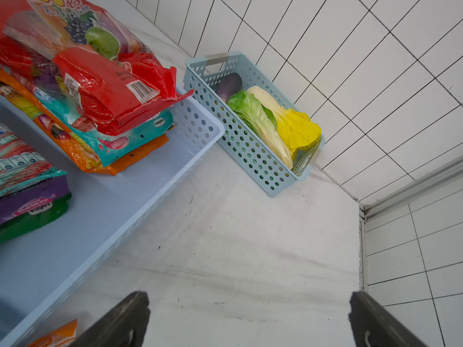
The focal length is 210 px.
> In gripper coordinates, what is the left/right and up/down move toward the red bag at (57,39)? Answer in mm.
Go 187 mm to the left and 115 mm up.
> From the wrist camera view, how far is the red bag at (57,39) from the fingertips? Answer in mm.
It measures 280 mm.
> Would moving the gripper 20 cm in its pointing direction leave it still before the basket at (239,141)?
Yes.
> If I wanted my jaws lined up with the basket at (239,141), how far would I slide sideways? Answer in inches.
0.8 in to the left.
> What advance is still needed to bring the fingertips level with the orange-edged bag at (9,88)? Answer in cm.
21.1 cm in the pointing direction.
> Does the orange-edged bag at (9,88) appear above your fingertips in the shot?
Yes.
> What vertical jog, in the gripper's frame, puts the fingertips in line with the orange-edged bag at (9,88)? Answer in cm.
Move the gripper 7.2 cm up.
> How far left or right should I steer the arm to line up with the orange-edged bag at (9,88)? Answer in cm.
Estimate: 29.5 cm to the left.
